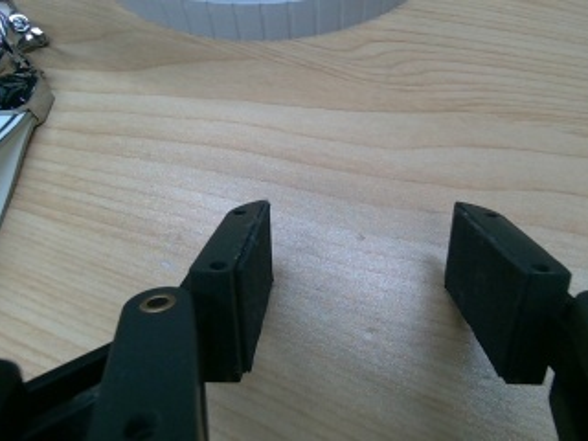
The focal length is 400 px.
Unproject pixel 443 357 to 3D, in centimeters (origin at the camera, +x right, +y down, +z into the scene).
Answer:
(3.8, 3.4, 9.7)

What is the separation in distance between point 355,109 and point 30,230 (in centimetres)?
10.9

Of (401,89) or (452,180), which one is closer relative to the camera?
(452,180)

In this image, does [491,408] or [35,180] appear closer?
[491,408]

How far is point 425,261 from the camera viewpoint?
0.360 feet

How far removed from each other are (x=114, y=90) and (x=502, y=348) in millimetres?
149

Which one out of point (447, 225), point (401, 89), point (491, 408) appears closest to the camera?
point (491, 408)

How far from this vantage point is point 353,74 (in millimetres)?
148

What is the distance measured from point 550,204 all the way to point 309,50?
103 millimetres

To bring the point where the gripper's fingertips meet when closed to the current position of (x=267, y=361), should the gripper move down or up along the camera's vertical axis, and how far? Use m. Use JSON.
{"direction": "down", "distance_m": 0.028}

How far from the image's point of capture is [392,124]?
0.443 ft

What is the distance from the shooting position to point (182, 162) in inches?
5.21

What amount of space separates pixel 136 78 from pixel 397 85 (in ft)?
0.32

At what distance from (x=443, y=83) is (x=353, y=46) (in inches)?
1.51

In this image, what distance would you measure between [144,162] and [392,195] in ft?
0.26

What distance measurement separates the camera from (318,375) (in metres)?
0.10

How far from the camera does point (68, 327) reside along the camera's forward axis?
0.354ft

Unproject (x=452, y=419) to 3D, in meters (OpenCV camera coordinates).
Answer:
(0.037, 0.047, 0.090)

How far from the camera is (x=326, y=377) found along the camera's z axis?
0.10 meters

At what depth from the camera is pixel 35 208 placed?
0.417ft

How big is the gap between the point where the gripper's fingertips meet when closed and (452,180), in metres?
0.04

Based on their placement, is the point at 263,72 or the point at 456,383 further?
the point at 263,72

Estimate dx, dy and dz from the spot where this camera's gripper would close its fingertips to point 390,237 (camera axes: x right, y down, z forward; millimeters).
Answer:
(10, -1, 3)

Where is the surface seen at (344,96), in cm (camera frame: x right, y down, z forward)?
(1.8, -4.5, 14.3)

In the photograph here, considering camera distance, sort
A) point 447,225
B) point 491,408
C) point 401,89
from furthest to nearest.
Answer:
point 401,89
point 447,225
point 491,408

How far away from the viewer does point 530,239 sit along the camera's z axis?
0.239ft

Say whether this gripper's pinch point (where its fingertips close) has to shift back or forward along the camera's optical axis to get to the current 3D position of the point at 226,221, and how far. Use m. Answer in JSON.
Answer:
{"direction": "back", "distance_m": 0.023}
